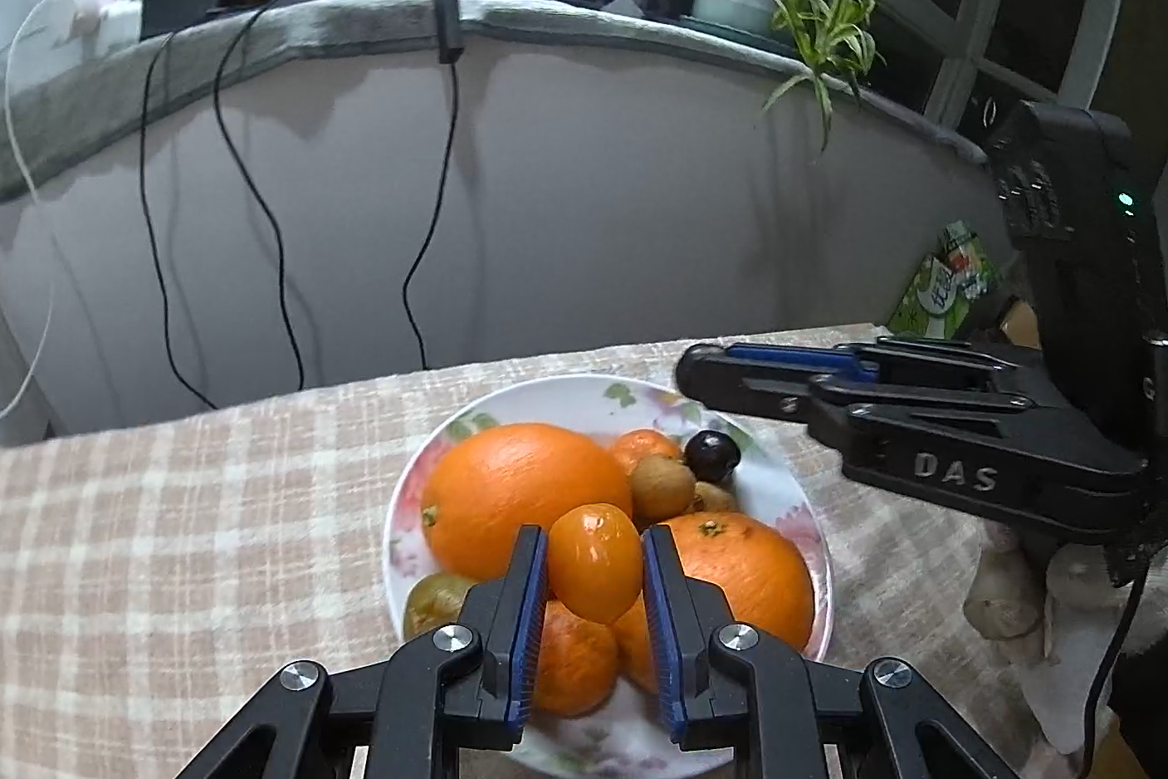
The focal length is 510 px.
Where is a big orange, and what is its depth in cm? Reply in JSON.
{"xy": [510, 477], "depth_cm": 15.4}
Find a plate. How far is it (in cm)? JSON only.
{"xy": [621, 747], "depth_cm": 13.8}
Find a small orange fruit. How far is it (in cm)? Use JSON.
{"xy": [593, 556], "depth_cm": 11.0}
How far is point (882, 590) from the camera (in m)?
0.224
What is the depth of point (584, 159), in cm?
39.8
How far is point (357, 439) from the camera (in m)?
0.235
